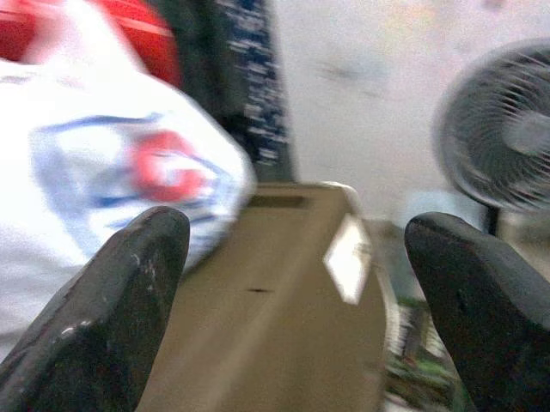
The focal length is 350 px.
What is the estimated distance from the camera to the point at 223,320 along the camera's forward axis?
26.1cm

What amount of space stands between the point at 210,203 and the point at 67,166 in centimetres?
13.0

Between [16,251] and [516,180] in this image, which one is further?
[516,180]

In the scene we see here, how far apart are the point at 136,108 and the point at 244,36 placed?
2.819 ft

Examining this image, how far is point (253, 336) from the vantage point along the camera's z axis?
0.244 meters

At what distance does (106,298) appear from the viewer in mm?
59

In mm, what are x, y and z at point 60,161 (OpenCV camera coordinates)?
(-156, -32, 251)

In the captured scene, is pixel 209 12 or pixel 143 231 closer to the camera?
pixel 143 231

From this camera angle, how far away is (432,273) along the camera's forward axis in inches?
3.48

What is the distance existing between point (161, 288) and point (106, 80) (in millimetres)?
286

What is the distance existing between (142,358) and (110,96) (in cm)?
27.5

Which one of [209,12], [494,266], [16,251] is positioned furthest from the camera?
[209,12]

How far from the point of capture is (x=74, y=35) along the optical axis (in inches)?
12.48

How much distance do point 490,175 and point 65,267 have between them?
2.066ft

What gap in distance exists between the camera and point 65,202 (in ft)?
0.821

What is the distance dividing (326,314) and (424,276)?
9.65 inches

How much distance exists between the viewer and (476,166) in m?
0.600

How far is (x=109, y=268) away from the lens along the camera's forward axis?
65mm

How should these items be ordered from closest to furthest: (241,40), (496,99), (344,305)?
(344,305) < (496,99) < (241,40)

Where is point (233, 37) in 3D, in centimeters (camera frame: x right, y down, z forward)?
(-12.2, -48.1, 98.7)

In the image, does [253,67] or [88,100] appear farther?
[253,67]

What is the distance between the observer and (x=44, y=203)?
24.1 cm

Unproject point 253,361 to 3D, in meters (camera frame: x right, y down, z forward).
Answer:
(-0.015, 0.105, 0.235)
